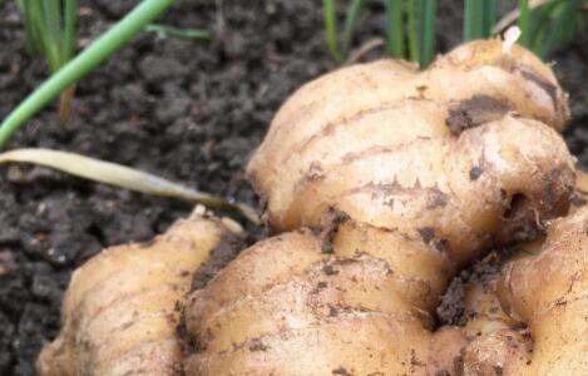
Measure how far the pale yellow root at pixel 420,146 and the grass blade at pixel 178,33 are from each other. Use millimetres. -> approximately 152 millimetres
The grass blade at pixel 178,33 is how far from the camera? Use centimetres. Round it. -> approximately 50 centimetres
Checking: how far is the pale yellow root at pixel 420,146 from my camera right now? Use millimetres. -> approximately 372 millimetres
